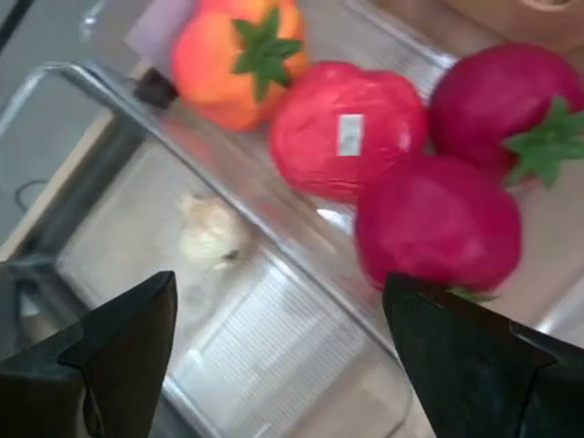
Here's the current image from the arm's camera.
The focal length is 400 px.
Question: is the gripper right of the small garlic bulb
Write 1 for yes and 0 for no.
Answer: 1

Question: Before grasping the orange pepper, what lateral and vertical alignment move is needed? I need it in centimeters.
Answer: left: 1.4 and up: 6.8

Question: I need to line up with the red tomato at (349, 121). How far sideways? I need it in centimeters.
Answer: right: 4.0

